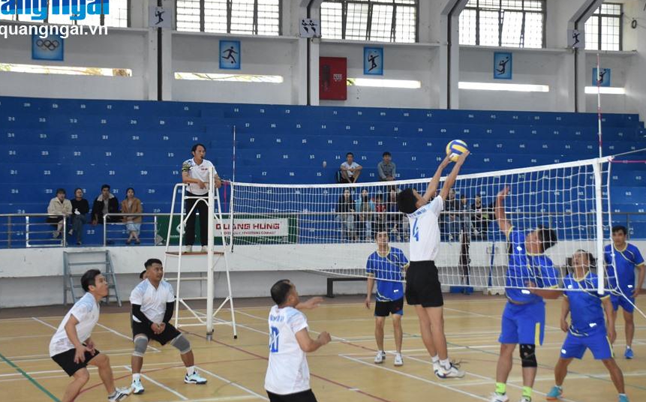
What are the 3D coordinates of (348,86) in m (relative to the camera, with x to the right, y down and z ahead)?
(0.91, -4.06, 28.79)

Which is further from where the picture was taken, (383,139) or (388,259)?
(383,139)

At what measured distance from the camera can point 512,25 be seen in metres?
30.5

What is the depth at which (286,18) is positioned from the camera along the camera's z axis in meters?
27.9

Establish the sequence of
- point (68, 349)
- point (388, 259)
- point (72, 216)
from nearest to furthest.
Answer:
point (68, 349), point (388, 259), point (72, 216)

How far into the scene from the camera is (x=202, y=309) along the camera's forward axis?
1923cm

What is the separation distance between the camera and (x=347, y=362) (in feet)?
38.8

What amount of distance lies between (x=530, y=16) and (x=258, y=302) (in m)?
16.8

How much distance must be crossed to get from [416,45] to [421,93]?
1.82 metres

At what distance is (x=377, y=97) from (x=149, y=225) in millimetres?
10728

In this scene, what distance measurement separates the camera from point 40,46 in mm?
25866

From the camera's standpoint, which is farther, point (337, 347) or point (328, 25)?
point (328, 25)

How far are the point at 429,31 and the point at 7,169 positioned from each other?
15223mm

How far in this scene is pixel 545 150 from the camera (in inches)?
1074

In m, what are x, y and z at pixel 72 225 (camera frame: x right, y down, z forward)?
(-6.18, 0.60, 20.08)

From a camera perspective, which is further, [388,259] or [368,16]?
[368,16]

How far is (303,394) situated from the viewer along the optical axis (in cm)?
624

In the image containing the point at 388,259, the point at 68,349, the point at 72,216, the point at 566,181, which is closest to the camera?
the point at 68,349

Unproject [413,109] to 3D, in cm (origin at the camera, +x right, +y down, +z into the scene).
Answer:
(311, -314, 2790)

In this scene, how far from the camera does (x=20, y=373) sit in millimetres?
11286

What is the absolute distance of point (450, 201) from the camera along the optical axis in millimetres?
19665

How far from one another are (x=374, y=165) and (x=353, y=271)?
4.78m

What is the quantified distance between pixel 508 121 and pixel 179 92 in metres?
11.5
